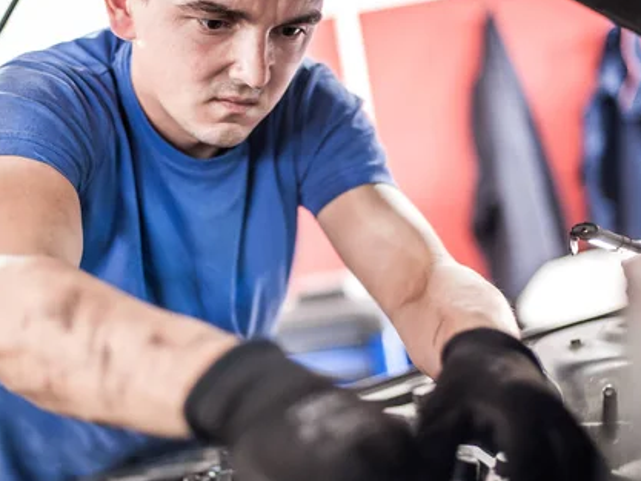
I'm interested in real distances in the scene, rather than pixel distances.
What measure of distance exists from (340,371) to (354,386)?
46cm

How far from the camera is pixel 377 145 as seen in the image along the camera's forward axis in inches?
34.1

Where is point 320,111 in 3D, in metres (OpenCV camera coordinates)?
(0.00, -0.16, 0.86)

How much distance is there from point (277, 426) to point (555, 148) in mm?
1686

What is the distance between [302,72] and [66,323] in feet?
1.84

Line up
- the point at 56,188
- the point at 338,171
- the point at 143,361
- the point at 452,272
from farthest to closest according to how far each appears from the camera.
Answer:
the point at 338,171 → the point at 452,272 → the point at 56,188 → the point at 143,361

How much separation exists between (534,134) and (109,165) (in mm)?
1345

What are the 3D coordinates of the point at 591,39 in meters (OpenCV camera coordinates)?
(0.69, -0.52, 1.84)

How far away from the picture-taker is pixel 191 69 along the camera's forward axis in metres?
0.67

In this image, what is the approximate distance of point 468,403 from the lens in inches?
16.5

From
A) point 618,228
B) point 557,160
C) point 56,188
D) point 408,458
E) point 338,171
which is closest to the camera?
point 408,458

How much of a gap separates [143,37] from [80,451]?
50 cm

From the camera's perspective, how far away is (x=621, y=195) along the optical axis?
1.58 m

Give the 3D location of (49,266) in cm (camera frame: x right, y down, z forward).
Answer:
(-18, 2, 45)

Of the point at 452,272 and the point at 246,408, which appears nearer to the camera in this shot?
the point at 246,408

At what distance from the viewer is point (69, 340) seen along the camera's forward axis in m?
0.40

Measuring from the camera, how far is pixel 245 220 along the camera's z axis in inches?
32.5

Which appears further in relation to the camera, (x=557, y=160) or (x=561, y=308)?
(x=557, y=160)

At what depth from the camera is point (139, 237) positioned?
0.75 metres

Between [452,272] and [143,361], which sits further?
[452,272]

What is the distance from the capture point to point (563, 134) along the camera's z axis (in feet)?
6.14

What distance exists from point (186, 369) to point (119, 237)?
410 millimetres

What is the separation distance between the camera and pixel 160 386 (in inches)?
14.3
